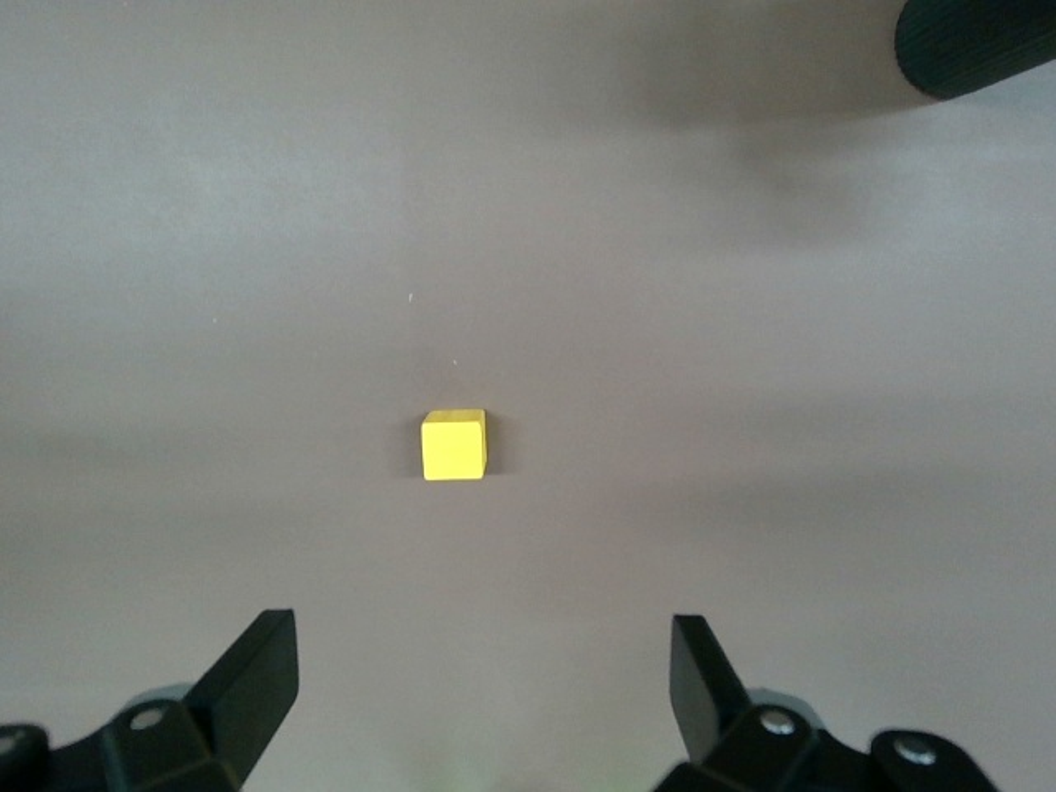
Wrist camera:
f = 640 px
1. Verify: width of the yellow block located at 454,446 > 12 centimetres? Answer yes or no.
No
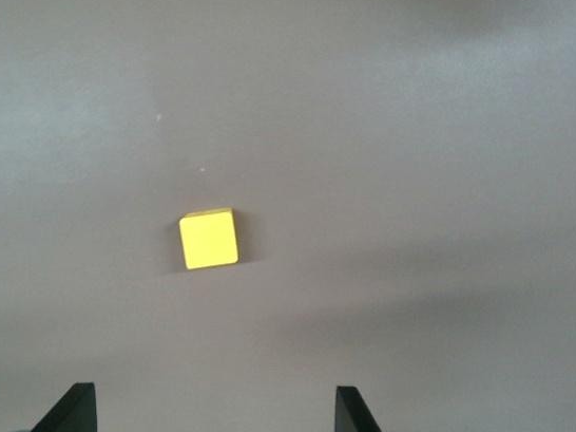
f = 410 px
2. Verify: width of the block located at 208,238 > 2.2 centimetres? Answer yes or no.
Yes
